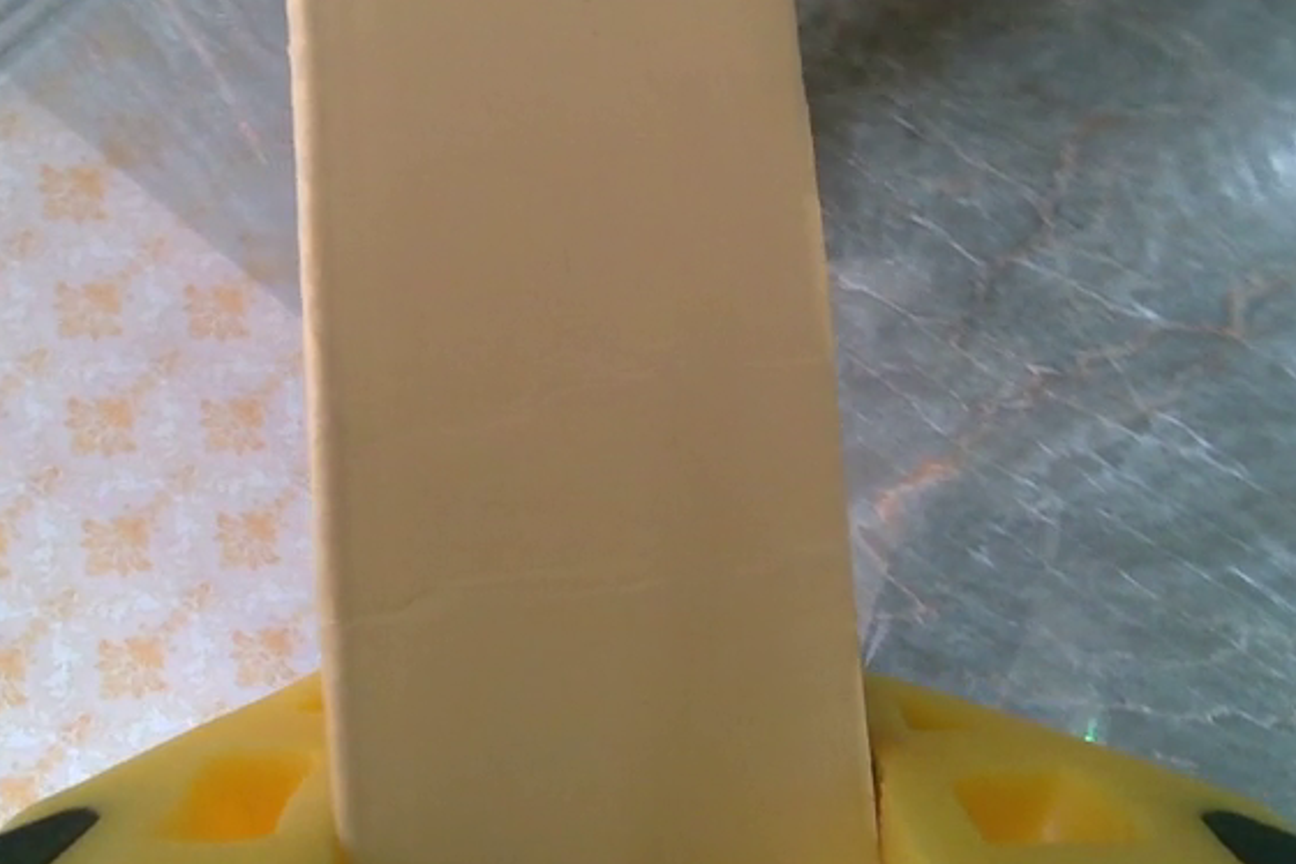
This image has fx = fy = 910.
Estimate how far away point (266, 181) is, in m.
0.374
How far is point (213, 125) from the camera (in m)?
0.354
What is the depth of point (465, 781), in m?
0.063
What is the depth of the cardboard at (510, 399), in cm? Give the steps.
Physical size ≈ 3.9 cm
Edges: (310, 411), (833, 381)
Size in pixels = √((833 - 310)² + (411 - 381)²) = 524 px
Depth = focal length × physical size / size in pixels = 910 × 3.9 / 524 = 6.8 cm
